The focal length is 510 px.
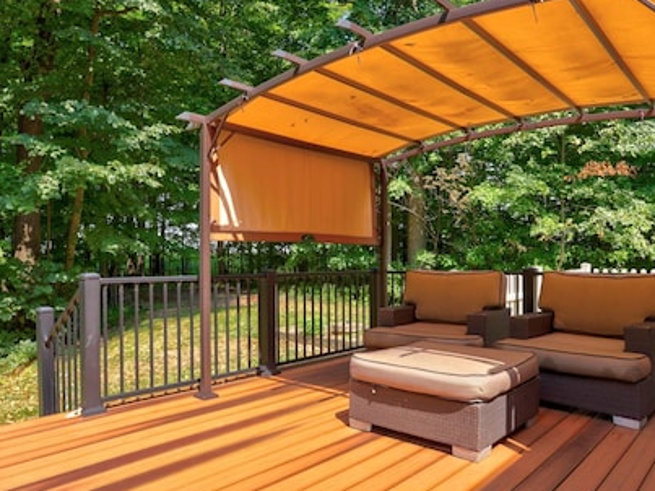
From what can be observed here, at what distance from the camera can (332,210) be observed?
527 cm

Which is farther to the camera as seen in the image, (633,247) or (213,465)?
(633,247)

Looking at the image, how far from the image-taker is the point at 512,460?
2.67 meters

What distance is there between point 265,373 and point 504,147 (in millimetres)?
6752

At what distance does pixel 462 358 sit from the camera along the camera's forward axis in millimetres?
3030

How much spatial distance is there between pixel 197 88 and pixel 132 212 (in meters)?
2.96

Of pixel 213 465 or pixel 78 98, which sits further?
pixel 78 98

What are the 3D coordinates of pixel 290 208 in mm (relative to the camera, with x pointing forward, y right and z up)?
(4887, -360, 345)

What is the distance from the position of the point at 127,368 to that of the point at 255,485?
20.7 ft

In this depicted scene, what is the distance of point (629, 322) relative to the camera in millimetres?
3710

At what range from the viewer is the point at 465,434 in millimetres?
2669

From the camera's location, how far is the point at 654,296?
369 centimetres

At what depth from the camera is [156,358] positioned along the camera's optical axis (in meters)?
8.33

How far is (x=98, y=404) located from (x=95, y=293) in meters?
0.77

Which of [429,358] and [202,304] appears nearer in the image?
[429,358]

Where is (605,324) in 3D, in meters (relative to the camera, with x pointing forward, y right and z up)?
(3.85, 2.09, -0.60)

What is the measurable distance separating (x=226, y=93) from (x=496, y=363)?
9017 mm

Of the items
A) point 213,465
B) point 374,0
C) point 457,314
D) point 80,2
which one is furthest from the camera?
point 374,0

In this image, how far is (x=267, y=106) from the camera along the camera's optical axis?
13.1 feet

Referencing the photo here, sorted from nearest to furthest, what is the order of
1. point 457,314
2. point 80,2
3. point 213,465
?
1. point 213,465
2. point 457,314
3. point 80,2

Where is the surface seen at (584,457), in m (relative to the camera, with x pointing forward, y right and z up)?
(2.72, 1.37, -1.14)

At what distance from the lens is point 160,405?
3.74 metres

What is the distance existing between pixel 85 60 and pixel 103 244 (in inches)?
121
